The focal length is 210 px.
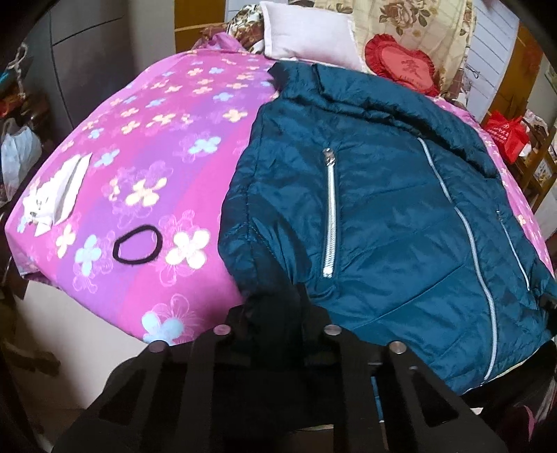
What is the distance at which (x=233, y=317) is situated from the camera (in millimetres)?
93

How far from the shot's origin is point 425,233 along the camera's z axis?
0.535ft

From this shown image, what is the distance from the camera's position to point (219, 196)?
0.20 meters

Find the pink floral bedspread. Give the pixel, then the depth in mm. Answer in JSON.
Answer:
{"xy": [167, 146], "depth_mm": 235}

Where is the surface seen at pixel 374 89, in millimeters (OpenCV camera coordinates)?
(160, -243, 272)

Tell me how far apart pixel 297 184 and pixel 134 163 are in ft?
0.68

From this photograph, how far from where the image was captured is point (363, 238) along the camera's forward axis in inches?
6.13

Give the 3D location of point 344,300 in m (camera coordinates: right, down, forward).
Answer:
(0.044, 0.044, 0.132)

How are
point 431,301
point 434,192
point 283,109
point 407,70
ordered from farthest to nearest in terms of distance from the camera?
point 407,70 → point 283,109 → point 434,192 → point 431,301

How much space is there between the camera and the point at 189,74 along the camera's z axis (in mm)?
406

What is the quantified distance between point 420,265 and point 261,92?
0.40m

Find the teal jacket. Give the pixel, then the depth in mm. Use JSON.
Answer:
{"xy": [383, 216], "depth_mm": 168}

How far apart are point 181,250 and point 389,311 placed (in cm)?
16.5

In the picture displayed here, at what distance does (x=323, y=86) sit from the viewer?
0.28 meters

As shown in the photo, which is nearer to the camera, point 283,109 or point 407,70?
point 283,109

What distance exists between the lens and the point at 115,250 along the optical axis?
0.15m

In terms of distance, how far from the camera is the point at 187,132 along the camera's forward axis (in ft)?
0.84

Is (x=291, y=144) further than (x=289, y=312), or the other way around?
(x=291, y=144)

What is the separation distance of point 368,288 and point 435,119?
0.37 metres
